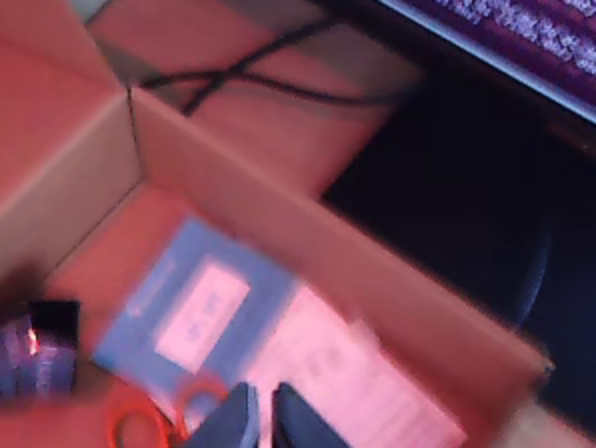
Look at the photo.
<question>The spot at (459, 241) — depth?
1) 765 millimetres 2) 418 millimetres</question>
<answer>2</answer>
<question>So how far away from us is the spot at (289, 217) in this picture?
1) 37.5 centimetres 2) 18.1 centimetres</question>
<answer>1</answer>
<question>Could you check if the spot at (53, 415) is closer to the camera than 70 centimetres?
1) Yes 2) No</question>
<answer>1</answer>
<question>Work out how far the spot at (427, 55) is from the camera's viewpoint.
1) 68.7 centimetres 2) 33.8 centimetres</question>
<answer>2</answer>
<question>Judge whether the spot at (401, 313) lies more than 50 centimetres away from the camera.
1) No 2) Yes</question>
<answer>1</answer>
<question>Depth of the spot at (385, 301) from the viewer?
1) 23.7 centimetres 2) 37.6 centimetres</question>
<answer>2</answer>
